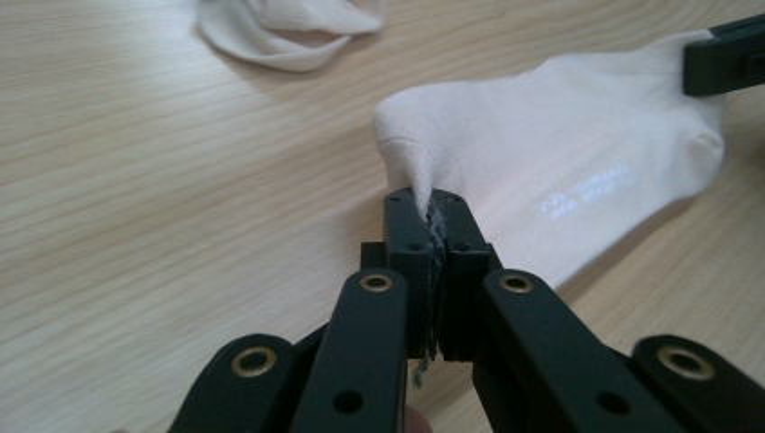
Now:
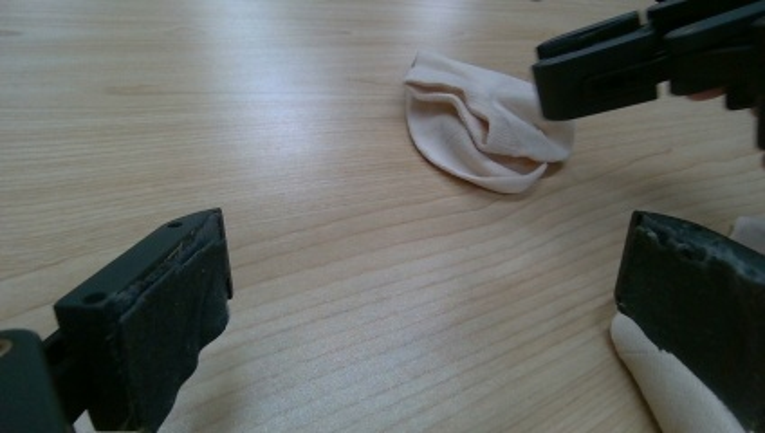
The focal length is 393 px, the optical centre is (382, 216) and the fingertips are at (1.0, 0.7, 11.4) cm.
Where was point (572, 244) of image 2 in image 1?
[367, 114]
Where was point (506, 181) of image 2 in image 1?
[292, 57]
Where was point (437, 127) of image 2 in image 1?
[225, 8]
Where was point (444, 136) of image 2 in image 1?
[232, 17]
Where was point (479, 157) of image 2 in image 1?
[263, 35]
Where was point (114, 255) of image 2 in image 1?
out of view
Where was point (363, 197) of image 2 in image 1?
[131, 92]
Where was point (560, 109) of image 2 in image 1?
out of view
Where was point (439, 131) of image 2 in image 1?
[226, 12]
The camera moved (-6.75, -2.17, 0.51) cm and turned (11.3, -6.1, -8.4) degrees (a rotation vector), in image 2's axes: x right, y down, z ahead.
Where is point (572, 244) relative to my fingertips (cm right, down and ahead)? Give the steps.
Match in image 1: (367, 114)
Lens distortion: small
Corrected for the turn = (367, 114) rotated by (-11.3, 6.1, 8.4) degrees = (418, 195)
Shift in x = 418 - 572 = -154 px
Pixels from centre = 418 - 382 = 36 px
Depth = (focal length × move right - pixels from centre × move ahead) / shift = (393 × (-6.75) - 36 × 0.51) / (-154) = (-2652.75 - 18.36) / (-154) = -2671.11 / (-154) = 17.3 cm
Right of the camera = (x - centre x) × depth / focal length = (572 - 382) × 17.3 / 393 = 8.4 cm
Down from the camera = (y - centre y) × depth / focal length = (244 - 216) × 17.3 / 393 = 1.2 cm
From the fingertips = (right, down, depth) - fingertips = (8.4, 1.2, 17.3) - (1.0, 0.7, 11.4) = (7.4, 0.5, 5.9) cm
Is that point where the fingertips would close? no
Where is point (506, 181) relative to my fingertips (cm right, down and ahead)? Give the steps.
Match in image 1: (292, 57)
Lens distortion: small
Corrected for the turn = (292, 57) rotated by (-11.3, 6.1, 8.4) degrees = (356, 136)
Shift in x = 356 - 506 = -150 px
Pixels from centre = 356 - 382 = -26 px
Depth = (focal length × move right - pixels from centre × move ahead) / shift = (393 × (-6.75) - (-26) × 0.51) / (-150) = (-2652.75 - (-13.26)) / (-150) = -2639.49 / (-150) = 17.6 cm
Right of the camera = (x - centre x) × depth / focal length = (506 - 382) × 17.6 / 393 = 5.6 cm
Down from the camera = (y - centre y) × depth / focal length = (181 - 216) × 17.6 / 393 = -1.6 cm
From the fingertips = (right, down, depth) - fingertips = (5.6, -1.6, 17.6) - (1.0, 0.7, 11.4) = (4.6, -2.3, 6.2) cm
Is that point where the fingertips would close? no
